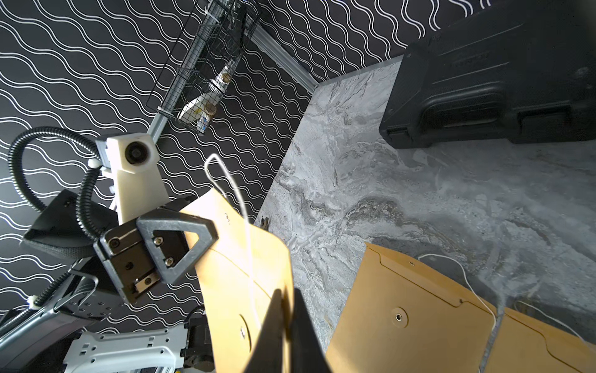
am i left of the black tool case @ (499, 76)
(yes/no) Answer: Yes
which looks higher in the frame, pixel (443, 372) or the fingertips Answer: The fingertips
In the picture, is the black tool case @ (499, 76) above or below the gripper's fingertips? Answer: Above
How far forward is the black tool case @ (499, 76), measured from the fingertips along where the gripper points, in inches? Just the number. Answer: 8.7
